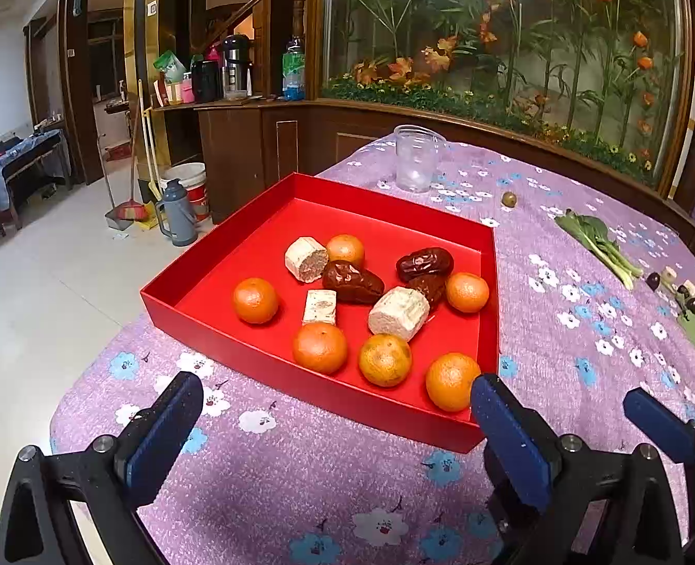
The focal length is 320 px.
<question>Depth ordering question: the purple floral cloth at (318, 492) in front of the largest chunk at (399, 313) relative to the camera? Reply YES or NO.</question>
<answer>YES</answer>
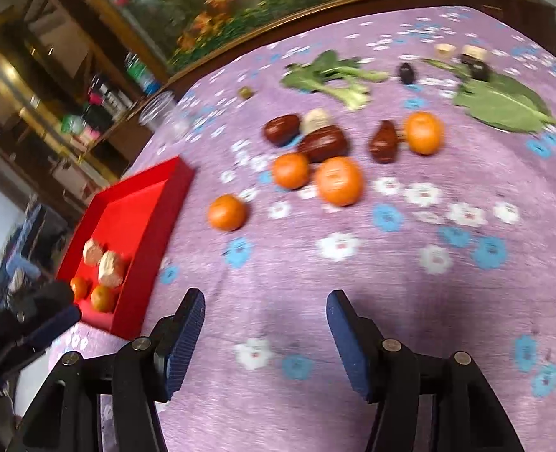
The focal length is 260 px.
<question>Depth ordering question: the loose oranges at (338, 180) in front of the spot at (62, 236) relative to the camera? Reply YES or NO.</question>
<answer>YES</answer>
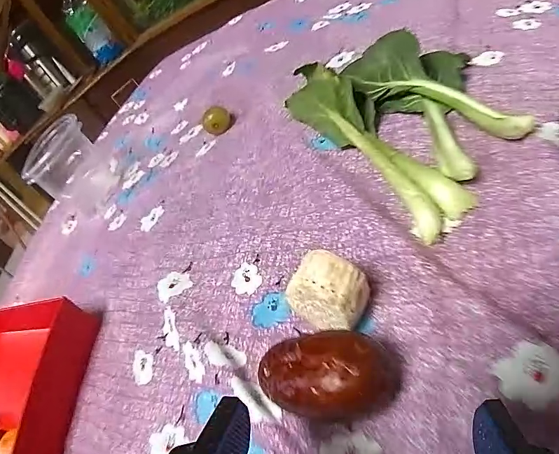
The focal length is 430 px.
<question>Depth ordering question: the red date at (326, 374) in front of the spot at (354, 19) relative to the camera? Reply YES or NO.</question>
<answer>YES</answer>
